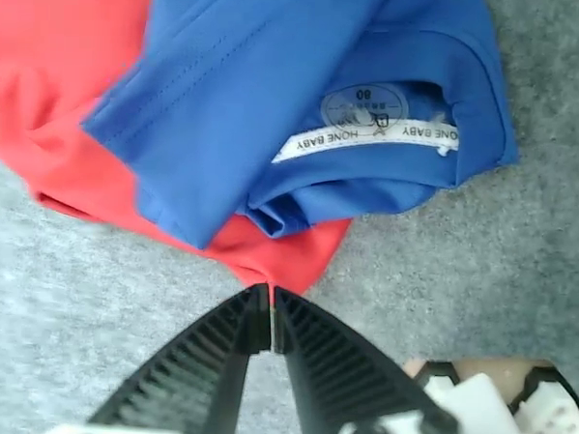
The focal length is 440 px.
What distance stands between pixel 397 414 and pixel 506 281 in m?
0.163

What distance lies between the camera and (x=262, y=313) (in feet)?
0.404

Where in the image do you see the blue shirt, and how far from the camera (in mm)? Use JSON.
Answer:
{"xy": [305, 106], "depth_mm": 175}

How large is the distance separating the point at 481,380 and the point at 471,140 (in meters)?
0.109

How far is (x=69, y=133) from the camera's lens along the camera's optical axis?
0.600 ft

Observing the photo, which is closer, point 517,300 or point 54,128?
point 54,128

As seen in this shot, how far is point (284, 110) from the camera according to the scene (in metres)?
0.172

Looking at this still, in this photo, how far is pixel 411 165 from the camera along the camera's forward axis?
193 millimetres

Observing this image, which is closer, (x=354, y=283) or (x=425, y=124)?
(x=425, y=124)

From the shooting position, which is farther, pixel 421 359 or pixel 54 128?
pixel 421 359

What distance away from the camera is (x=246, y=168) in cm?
17.7

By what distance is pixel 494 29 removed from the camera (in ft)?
0.622

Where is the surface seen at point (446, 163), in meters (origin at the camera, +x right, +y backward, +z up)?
(0.069, -0.191, 0.023)

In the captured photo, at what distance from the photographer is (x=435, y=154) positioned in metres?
0.192

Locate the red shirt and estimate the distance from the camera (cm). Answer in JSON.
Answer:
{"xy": [73, 135], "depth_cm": 18.2}

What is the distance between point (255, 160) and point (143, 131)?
4.4 cm

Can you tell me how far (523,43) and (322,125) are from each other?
3.72 inches

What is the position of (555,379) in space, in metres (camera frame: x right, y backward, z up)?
(0.138, -0.224, -0.084)

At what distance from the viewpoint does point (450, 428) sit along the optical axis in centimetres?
7.4
